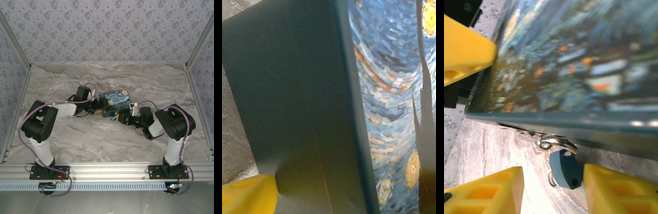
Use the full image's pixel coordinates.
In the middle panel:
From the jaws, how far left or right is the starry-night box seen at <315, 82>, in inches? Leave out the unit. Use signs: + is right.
-0.5
